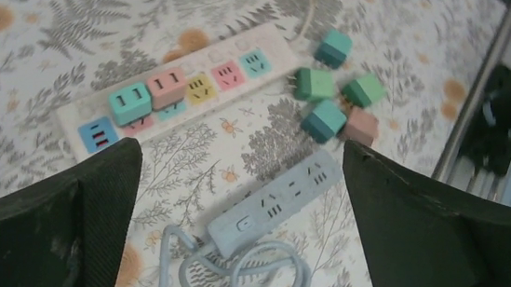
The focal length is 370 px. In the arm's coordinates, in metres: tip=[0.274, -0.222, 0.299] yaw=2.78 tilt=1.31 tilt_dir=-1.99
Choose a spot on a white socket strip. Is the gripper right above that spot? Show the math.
White socket strip: pixel (271, 40)
Where the gripper would land: (191, 224)
Error right in the image ≈ 0.092 m
Error up in the image ≈ 0.237 m
Image right, in the arm's axes = (cos(yaw), sin(yaw)) = (cos(2.78), sin(2.78)) = (-0.935, 0.354)
Image up, in the arm's axes = (-sin(yaw), cos(yaw)) = (-0.354, -0.935)
Move = error right × image right + error up × image up = 0.092 × (-0.935, 0.354) + 0.237 × (-0.354, -0.935) = (-0.170, -0.189) m
New position = tip + move = (0.274, -0.222) + (-0.170, -0.189) = (0.104, -0.411) m
Distance to move = √((-0.170)² + (-0.189)²) = 0.254 m
Lined up (within 0.02 m)? 0.254 ≥ 0.02, so no
